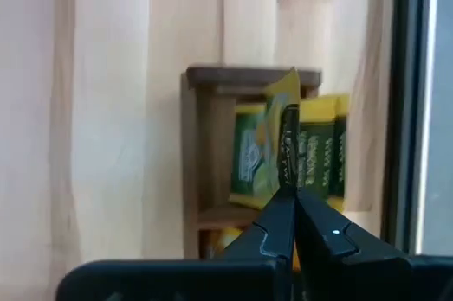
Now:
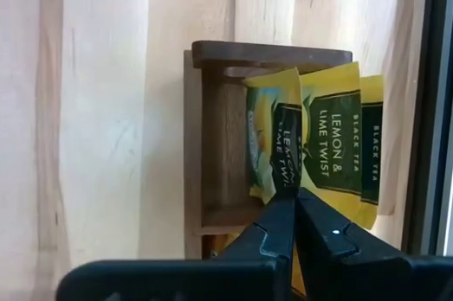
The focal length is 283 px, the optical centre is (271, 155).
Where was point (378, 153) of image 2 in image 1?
[343, 158]
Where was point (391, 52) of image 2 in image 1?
[364, 66]
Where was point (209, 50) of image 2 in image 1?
[202, 75]
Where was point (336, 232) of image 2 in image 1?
on the gripper
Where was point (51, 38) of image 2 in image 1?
[63, 62]
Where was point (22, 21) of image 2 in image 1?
[38, 48]
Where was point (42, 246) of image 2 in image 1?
[55, 246]
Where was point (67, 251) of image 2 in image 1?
[78, 250]
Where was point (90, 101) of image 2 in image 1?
[97, 116]
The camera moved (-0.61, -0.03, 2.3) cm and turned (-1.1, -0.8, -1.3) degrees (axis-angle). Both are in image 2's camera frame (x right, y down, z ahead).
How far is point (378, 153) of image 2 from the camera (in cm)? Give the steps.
In image 1: (343, 158)
Lens distortion: small
With the camera's turn undone = (343, 158) rotated by (1.1, 0.8, 1.3) degrees = (347, 154)
Disparity in x = 347 - 378 = -31 px
Pixels from centre = 347 - 271 = 76 px
Depth = (focal length × move right - pixels from centre × move ahead) / disparity = (283 × (-0.61) - 76 × 2.3) / (-31) = (-172.63 - 174.8) / (-31) = -347.43 / (-31) = 11.2 cm
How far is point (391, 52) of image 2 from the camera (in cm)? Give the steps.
In image 1: (364, 66)
Lens distortion: small
With the camera's turn undone = (364, 66) rotated by (1.1, 0.8, 1.3) degrees = (371, 62)
Disparity in x = 371 - 391 = -20 px
Pixels from centre = 371 - 271 = 100 px
Depth = (focal length × move right - pixels from centre × move ahead) / disparity = (283 × (-0.61) - 100 × 2.3) / (-20) = (-172.63 - 230) / (-20) = -402.63 / (-20) = 20.1 cm
